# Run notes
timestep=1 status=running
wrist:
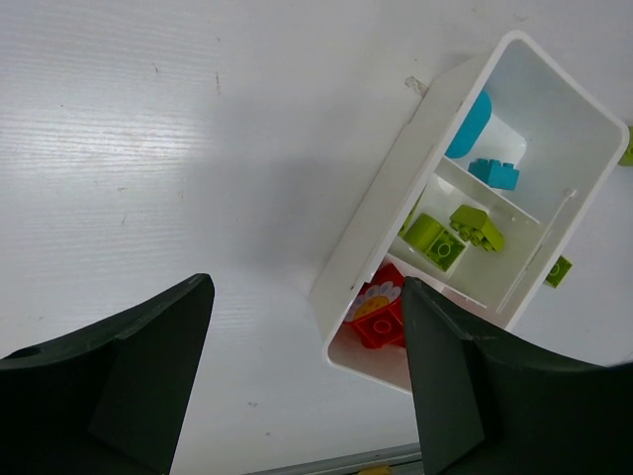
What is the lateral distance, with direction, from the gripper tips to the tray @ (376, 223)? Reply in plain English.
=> Maybe 2.0 inches right.
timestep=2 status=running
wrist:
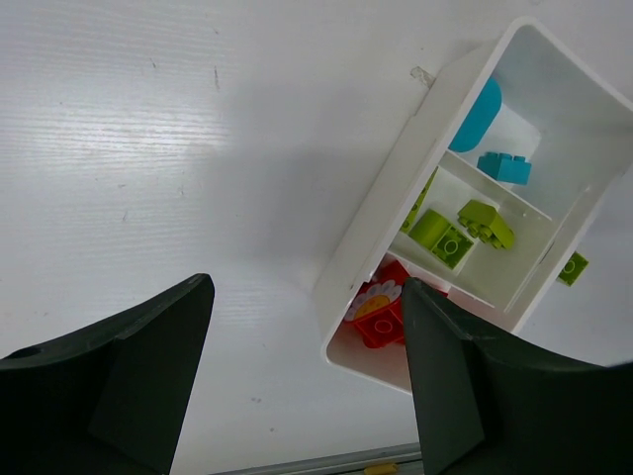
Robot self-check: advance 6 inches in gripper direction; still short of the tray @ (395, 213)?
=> no
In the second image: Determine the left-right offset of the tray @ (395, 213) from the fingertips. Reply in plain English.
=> Something like 2.3 inches right.
